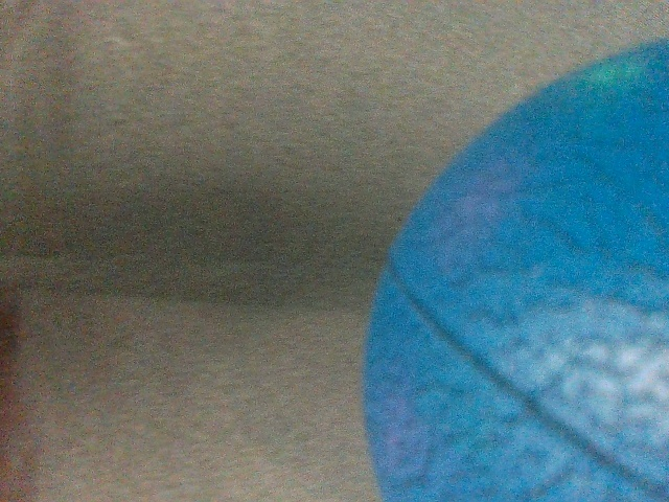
Query: What's the distance from my viewpoint to pixel (362, 136)? (Unit: millimetres) Tell me briefly.
Result: 184 millimeters, roughly.
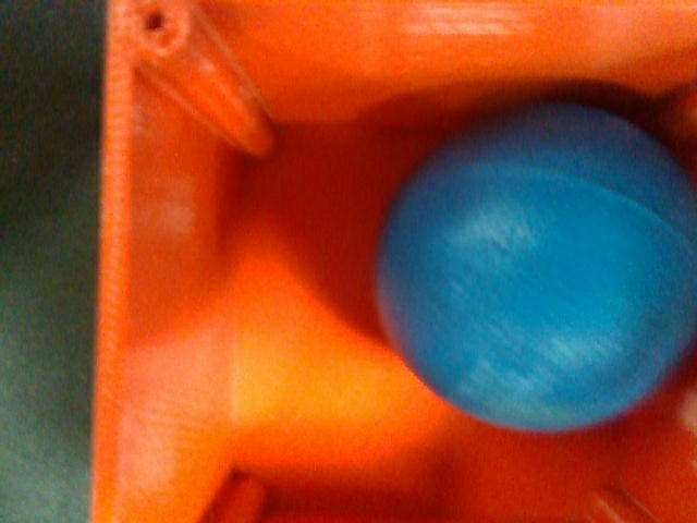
Query: What's the distance from my viewpoint to pixel (682, 491)? (Unit: millimetres) Tell me briefly.
Result: 135 millimeters, roughly.
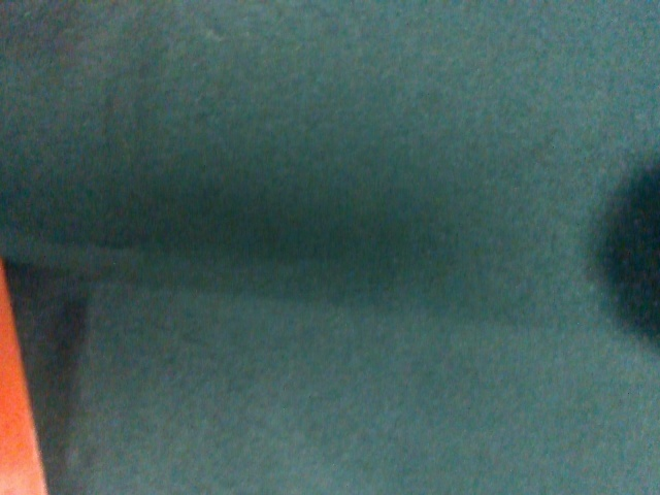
Query: What's the distance from my viewpoint to pixel (467, 404)? (Unit: millimetres) Tell me briefly.
Result: 182 millimeters, roughly.
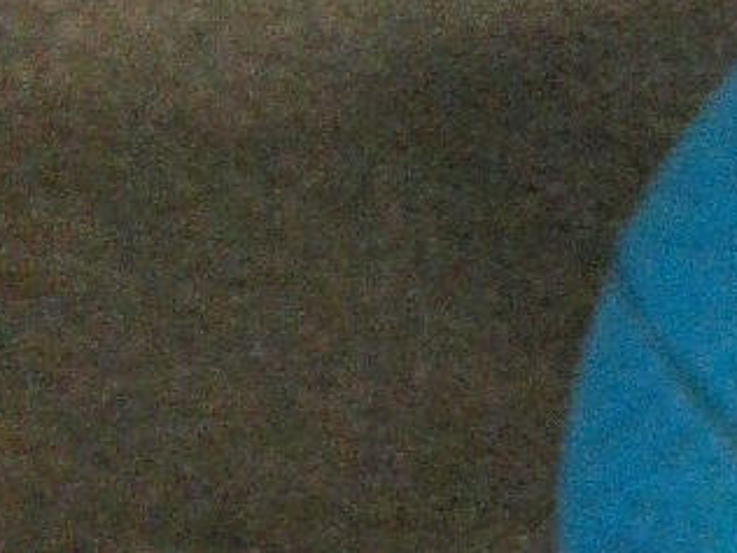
Query: What's the distance from my viewpoint to pixel (441, 551)? (Unit: millimetres) Tell me briefly.
Result: 95 millimeters, roughly.
